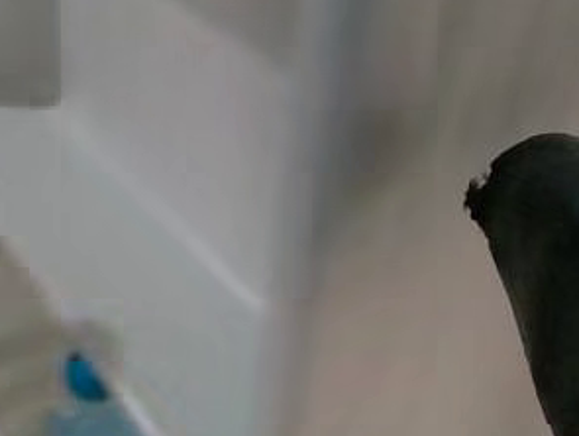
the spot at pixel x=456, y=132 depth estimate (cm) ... 12.1
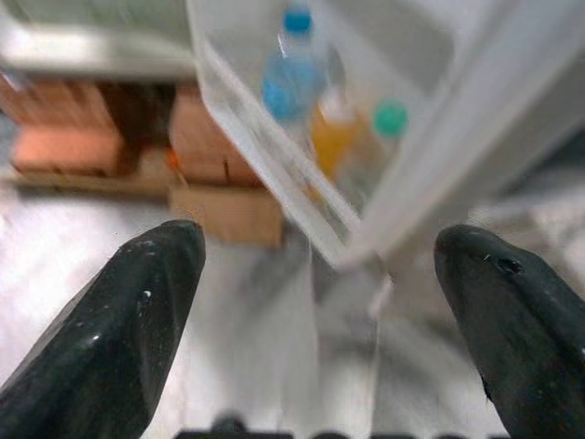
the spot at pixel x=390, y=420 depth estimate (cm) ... 65.7
